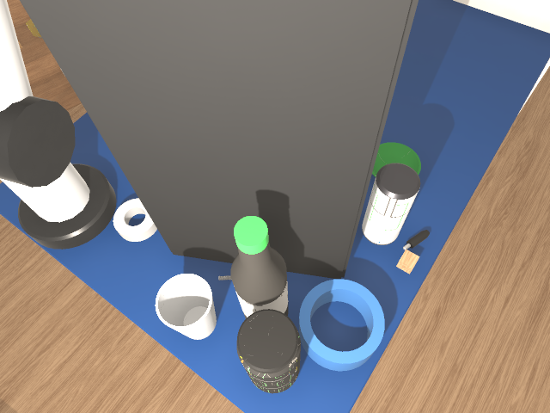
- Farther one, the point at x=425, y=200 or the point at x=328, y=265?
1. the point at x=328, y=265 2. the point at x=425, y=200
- 2.
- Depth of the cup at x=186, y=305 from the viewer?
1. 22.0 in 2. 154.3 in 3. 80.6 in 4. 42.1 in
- 1.
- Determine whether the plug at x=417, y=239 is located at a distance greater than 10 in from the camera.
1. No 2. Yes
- 2.
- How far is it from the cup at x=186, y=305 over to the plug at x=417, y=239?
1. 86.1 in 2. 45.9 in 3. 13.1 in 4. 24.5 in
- 3.
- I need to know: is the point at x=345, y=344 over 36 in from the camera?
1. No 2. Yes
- 1.
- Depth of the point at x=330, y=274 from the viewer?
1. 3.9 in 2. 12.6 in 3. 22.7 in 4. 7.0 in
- 3.
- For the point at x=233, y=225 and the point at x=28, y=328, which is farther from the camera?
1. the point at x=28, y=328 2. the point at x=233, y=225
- 1.
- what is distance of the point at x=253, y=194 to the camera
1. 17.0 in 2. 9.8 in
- 1.
